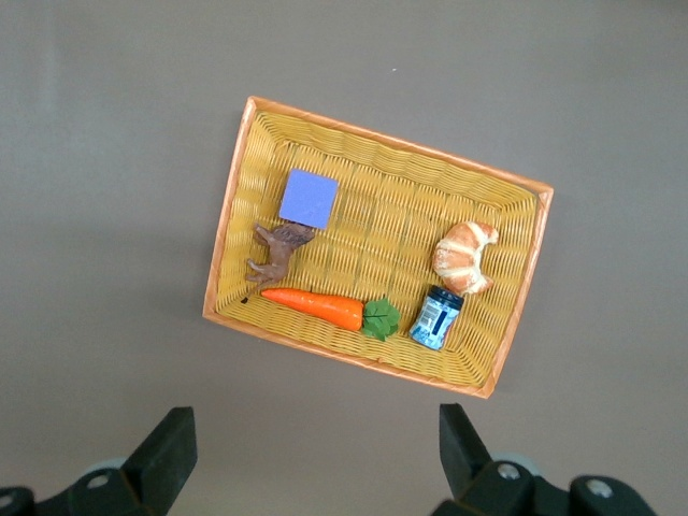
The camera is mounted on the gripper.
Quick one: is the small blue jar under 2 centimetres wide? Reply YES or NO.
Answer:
NO
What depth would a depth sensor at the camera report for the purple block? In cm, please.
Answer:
51.0
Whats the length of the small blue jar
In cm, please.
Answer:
7.8
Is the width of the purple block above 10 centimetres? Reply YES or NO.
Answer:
NO
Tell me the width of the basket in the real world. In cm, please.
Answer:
39.4
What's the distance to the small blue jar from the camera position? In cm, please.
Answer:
54.5
